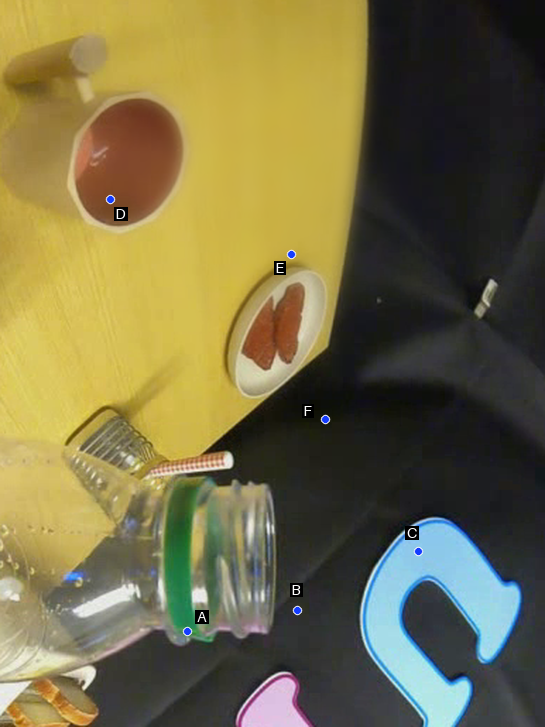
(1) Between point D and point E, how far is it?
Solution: 0.475 meters
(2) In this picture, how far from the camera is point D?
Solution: 0.247 meters
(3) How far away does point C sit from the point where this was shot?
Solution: 0.661 meters
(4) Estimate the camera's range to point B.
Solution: 0.579 meters
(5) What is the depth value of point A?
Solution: 0.077 meters
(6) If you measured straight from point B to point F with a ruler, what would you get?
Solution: 0.330 meters
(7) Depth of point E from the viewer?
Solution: 0.698 meters
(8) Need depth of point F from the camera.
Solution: 0.796 meters
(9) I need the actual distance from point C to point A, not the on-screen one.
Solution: 0.686 meters
